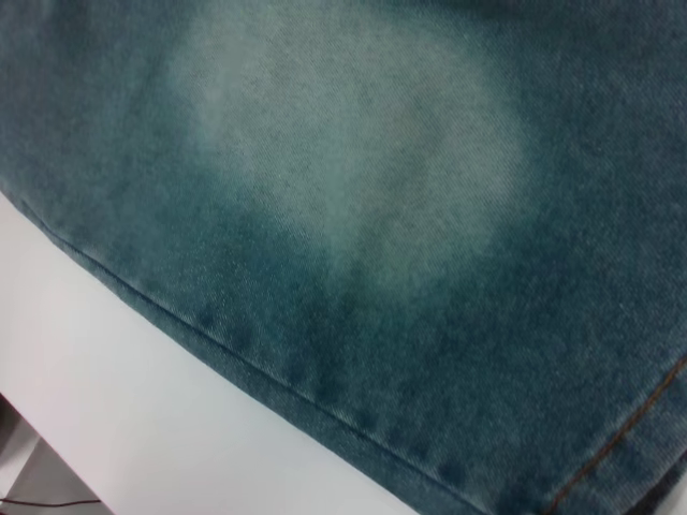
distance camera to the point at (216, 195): 29.1 centimeters.
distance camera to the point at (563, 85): 21.8 centimeters.
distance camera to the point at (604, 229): 20.6 centimeters.
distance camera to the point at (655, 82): 20.4 centimeters.
